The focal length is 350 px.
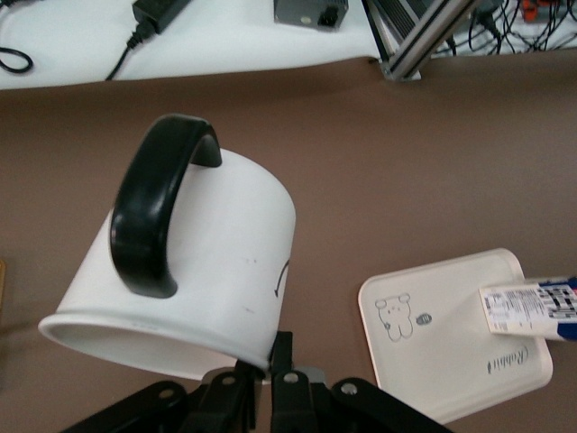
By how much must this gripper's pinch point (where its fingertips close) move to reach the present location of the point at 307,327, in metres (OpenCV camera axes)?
(0.033, 0.088, 0.322)

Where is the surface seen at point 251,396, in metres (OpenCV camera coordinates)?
(-0.015, 0.065, 0.128)

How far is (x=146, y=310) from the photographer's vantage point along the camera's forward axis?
108mm

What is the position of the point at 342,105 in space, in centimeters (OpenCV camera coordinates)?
(8.7, -19.6, 59.7)

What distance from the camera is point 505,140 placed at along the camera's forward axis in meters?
0.669

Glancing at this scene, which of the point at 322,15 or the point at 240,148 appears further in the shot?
the point at 322,15

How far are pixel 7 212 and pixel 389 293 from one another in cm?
52.5

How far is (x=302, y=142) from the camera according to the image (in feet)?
1.836

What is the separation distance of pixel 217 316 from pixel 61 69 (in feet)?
1.817

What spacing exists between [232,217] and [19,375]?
42.4cm

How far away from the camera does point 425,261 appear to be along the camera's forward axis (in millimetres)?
559

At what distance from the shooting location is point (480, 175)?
633mm

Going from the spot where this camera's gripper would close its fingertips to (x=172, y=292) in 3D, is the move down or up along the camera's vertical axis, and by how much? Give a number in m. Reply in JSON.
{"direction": "up", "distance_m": 0.039}

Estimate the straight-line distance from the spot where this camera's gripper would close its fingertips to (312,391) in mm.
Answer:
50

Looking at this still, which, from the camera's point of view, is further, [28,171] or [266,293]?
[28,171]

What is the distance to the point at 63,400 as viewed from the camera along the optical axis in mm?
398

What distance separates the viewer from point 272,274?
14.3 cm

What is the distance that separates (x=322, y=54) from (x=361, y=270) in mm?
391

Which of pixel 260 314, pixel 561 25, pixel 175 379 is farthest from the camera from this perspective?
pixel 561 25

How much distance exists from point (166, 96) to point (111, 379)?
39.2cm

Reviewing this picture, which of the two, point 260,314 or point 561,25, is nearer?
point 260,314

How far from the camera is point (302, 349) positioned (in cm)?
47.7

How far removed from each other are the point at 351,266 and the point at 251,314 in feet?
1.356

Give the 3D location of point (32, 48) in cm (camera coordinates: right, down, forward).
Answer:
(-37.4, -24.8, 50.0)

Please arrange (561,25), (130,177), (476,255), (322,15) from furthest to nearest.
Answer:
(561,25), (322,15), (476,255), (130,177)

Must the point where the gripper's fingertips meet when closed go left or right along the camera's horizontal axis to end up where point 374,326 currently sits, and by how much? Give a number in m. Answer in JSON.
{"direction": "right", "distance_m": 0.131}

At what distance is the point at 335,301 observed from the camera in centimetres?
50.6
